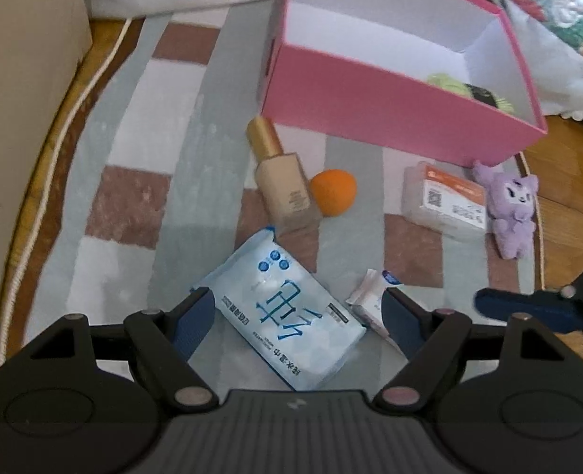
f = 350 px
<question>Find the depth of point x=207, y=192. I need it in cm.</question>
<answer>Close to 29.6cm.</answer>
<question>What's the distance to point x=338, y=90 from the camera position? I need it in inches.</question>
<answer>Its depth is about 10.8in.</answer>
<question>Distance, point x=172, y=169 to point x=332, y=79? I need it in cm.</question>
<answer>Around 15.6cm.</answer>
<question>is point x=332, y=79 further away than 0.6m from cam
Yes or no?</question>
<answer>no</answer>
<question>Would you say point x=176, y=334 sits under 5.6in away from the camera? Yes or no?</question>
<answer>yes</answer>
